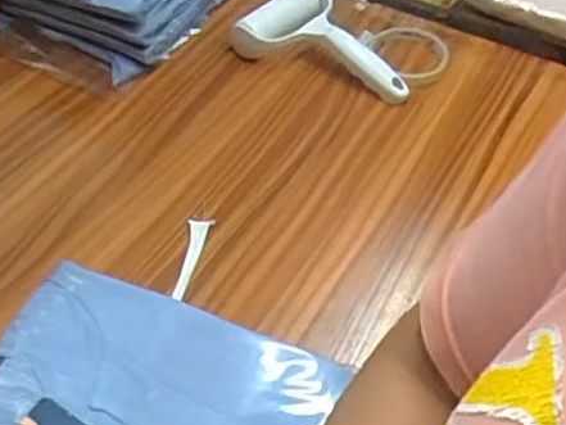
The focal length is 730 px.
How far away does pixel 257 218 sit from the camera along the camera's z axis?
64.9 cm

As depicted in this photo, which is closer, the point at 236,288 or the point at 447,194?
the point at 236,288

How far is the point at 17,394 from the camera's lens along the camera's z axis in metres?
0.484

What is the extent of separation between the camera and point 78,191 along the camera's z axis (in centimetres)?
65.6

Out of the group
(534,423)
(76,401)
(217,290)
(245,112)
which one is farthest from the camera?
(245,112)

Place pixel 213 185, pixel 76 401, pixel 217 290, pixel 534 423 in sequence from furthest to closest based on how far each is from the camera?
pixel 213 185 > pixel 217 290 > pixel 76 401 > pixel 534 423

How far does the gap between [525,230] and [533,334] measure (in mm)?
82

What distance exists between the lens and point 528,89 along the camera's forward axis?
781 mm

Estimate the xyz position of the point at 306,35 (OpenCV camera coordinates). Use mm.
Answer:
(24, -188, 772)

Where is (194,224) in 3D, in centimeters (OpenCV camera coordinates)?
(-7.7, 1.0, 63.0)

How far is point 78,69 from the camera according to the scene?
2.501 ft

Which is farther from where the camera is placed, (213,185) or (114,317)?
(213,185)

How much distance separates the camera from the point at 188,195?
65.4cm

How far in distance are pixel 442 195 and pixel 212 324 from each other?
0.264 metres

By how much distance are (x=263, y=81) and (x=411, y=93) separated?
6.06 inches

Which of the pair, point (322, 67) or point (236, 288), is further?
point (322, 67)

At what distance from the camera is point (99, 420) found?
0.476 meters

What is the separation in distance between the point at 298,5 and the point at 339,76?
102 mm

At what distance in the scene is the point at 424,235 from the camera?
64.8 centimetres

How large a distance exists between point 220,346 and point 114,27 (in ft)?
1.222

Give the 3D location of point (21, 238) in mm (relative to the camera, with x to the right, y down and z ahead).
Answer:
(-227, 22, 619)

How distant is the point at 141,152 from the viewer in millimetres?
693

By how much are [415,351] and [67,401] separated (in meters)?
0.256
